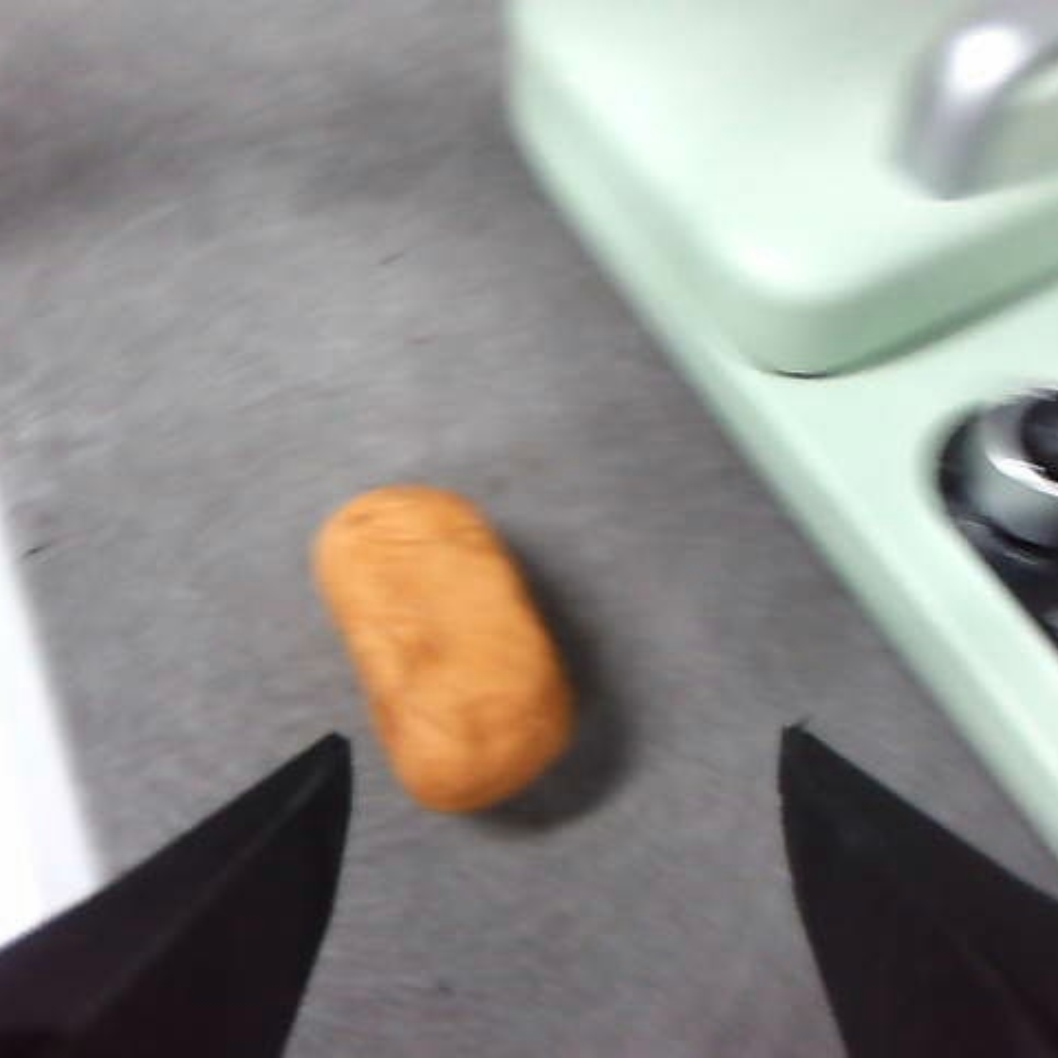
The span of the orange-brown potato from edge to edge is 4.4 cm.
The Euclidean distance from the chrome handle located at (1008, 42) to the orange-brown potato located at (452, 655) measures 18.5 cm.
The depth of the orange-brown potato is 23.4 cm.
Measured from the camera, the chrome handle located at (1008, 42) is 21.9 cm away.
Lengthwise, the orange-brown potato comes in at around 8.6 cm.
